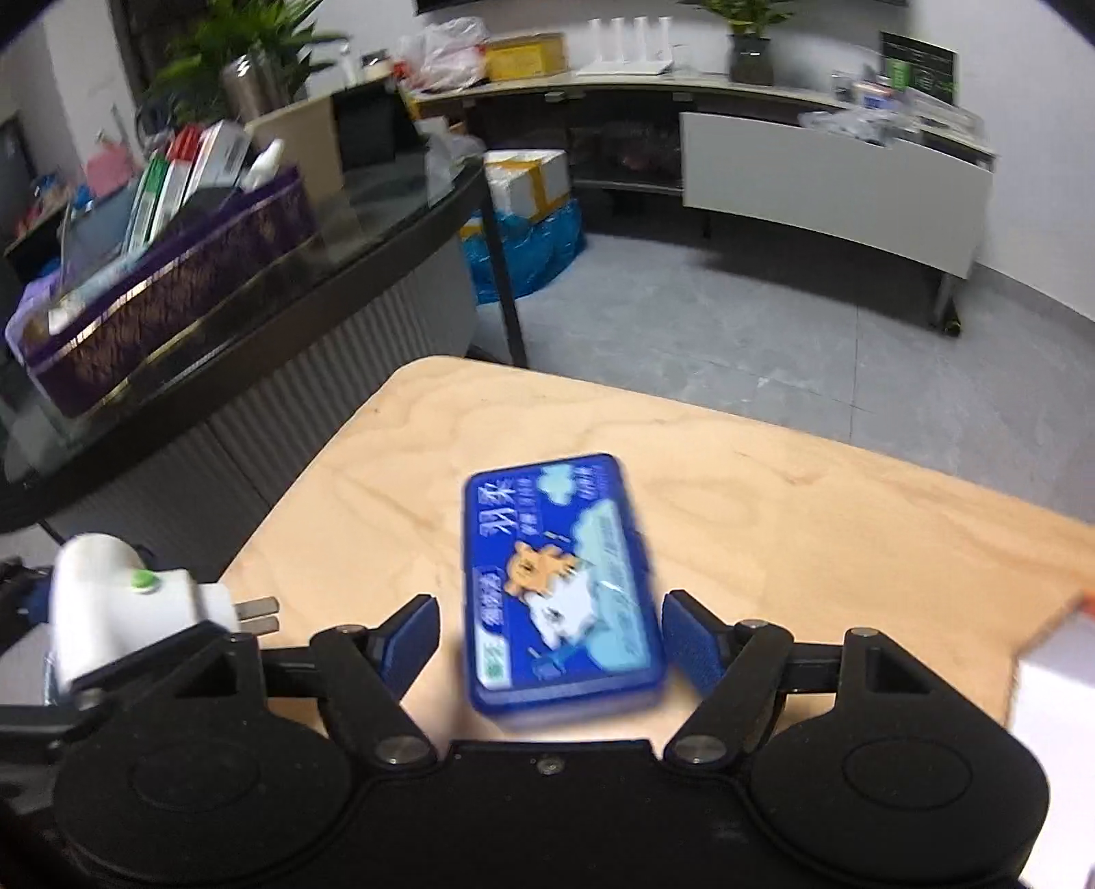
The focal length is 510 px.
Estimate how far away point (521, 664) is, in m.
0.114
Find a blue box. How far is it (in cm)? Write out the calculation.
Location: (560, 619)
Edge pixels: (465, 605), (647, 576)
Apparent span = sqrt((647 - 465)^2 + (605 - 576)^2) = 184 px
Actual span ≈ 4.7 cm
Distance from the camera = focal length * actual span / apparent span = 510 * 4.7 / 184 = 13.0 cm
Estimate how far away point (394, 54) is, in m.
0.996
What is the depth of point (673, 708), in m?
0.149
